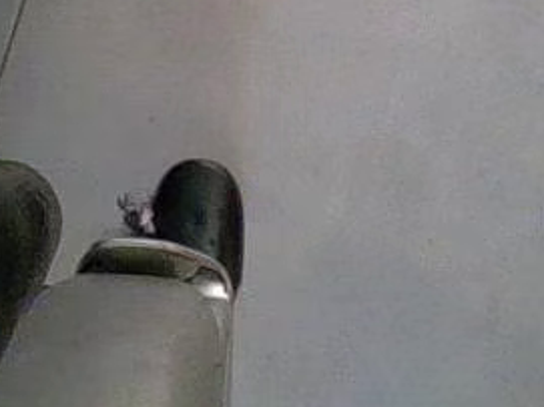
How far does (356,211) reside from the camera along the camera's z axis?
645 millimetres

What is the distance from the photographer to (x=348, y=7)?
24.70 inches

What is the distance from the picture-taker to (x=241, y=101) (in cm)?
62.7

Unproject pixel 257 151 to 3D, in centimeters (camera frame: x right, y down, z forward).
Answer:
(-1.2, -4.1, 63.2)

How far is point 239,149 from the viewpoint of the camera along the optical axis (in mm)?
631

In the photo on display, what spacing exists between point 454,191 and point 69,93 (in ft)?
1.021

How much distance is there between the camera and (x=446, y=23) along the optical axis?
63.6 centimetres

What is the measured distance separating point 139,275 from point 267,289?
332 millimetres

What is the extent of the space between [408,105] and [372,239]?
10.9 cm

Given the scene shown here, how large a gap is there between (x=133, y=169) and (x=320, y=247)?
0.158 m

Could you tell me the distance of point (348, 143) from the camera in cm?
63.8

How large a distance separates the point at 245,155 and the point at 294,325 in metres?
0.139

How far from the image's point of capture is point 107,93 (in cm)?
61.7

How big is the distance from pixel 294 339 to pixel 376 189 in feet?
0.440

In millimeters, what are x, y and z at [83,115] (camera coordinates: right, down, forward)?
(-146, -68, 618)

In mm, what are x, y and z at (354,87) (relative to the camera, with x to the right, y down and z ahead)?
(64, -92, 634)

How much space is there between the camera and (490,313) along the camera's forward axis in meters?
0.664

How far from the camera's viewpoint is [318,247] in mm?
645
